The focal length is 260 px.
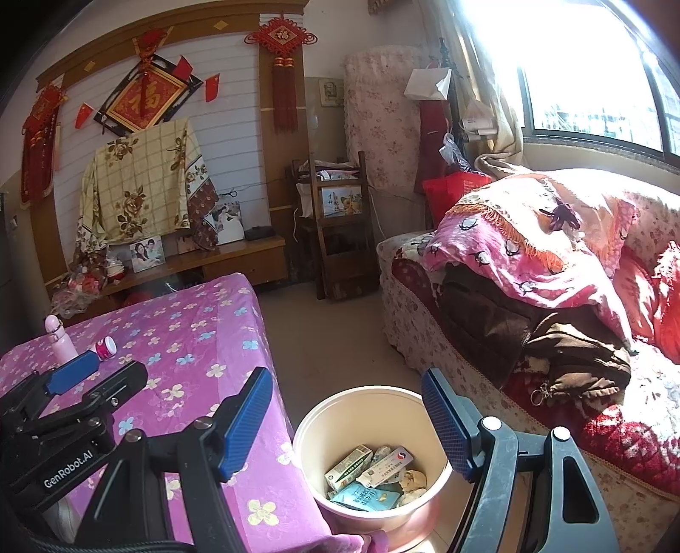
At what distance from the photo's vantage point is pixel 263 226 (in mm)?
1799

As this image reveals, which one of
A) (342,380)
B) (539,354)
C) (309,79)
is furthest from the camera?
(309,79)

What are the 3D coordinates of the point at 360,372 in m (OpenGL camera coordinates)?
(0.066, -0.298, -1.041)

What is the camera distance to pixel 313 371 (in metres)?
1.07

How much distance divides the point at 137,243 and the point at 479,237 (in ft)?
6.23

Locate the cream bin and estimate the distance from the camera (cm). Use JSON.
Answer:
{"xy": [374, 400], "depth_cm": 48.1}

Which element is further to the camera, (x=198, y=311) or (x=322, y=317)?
(x=322, y=317)

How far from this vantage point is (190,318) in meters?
0.62

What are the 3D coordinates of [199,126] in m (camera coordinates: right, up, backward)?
(-1.001, 1.197, -1.308)

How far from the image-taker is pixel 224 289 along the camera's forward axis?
77.9 centimetres

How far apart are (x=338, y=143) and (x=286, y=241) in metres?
0.88

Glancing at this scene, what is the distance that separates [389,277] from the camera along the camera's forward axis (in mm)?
971

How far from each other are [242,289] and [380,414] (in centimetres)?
54.4

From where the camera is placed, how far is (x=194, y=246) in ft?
5.25

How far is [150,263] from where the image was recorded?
1378 mm

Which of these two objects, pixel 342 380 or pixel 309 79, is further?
pixel 309 79

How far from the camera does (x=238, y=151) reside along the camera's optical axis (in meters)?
1.51

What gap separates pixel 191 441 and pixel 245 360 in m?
0.42
